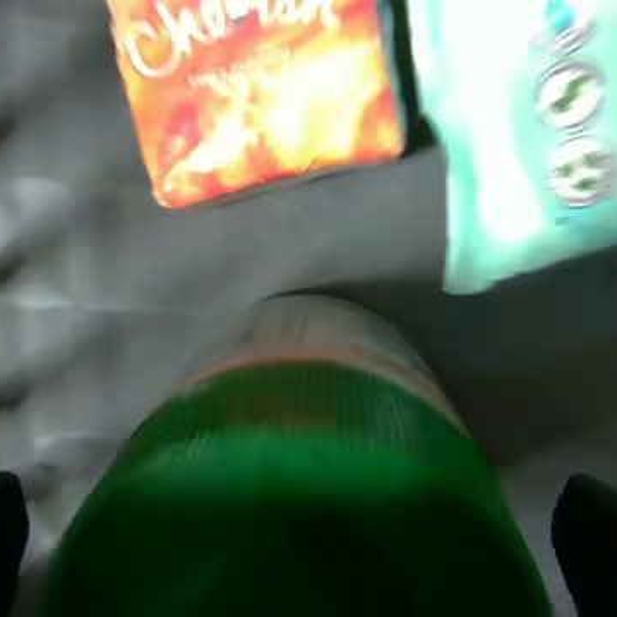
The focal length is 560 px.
What's the image-vertical offset of the orange snack bar from the gripper's line in the wrist camera (centimeters)? Roughly is fine.
Answer: up: 7
